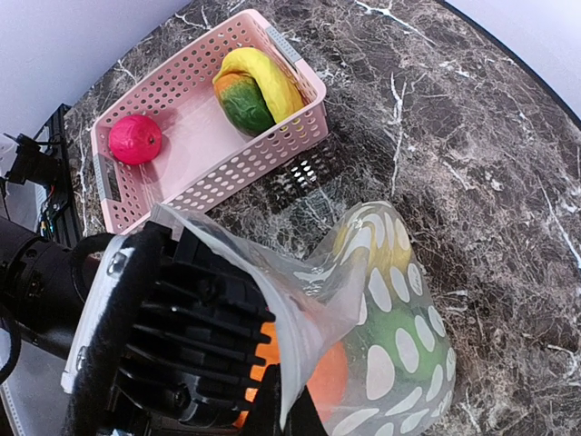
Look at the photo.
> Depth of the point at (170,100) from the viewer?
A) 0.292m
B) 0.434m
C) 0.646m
B
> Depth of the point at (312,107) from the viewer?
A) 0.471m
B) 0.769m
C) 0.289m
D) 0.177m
C
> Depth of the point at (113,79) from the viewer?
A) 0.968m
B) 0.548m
B
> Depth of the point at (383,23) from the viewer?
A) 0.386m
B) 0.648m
A
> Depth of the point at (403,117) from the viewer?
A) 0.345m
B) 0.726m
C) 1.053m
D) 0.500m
A
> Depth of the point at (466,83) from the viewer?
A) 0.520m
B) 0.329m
B
